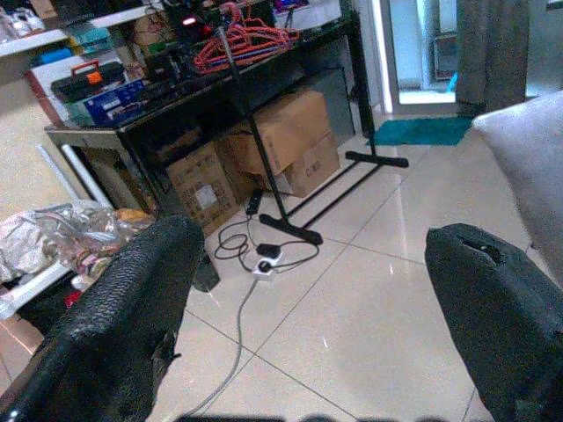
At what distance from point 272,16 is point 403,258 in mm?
1033

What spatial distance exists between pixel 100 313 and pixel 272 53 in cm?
131.7

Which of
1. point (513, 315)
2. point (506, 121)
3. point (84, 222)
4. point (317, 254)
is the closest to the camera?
point (513, 315)

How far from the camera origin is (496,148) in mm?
347

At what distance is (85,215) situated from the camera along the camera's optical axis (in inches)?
48.53

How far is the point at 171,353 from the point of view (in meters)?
0.08

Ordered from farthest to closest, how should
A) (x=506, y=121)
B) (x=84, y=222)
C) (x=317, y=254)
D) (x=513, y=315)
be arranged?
(x=317, y=254), (x=84, y=222), (x=506, y=121), (x=513, y=315)

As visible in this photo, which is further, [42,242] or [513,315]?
[42,242]

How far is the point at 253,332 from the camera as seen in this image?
3.827 ft

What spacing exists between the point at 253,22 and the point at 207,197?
0.77m

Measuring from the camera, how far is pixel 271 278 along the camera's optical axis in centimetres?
135.4

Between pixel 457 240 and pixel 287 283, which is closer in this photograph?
pixel 457 240

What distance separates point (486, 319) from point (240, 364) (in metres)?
1.12

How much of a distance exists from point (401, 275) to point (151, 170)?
88.4 centimetres

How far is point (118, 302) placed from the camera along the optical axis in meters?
0.06

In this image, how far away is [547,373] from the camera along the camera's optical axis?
2.48 inches

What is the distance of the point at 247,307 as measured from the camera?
126.6cm

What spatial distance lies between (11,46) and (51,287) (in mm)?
875

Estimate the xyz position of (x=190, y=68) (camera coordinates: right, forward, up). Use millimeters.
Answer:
(-372, 1378, 542)

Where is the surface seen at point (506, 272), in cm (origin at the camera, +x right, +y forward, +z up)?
(4.4, 7.3, -1.3)

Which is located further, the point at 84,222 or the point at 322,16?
the point at 322,16

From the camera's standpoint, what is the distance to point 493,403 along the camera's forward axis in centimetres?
7.5

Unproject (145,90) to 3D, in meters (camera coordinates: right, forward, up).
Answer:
(-0.539, 1.364, 0.450)
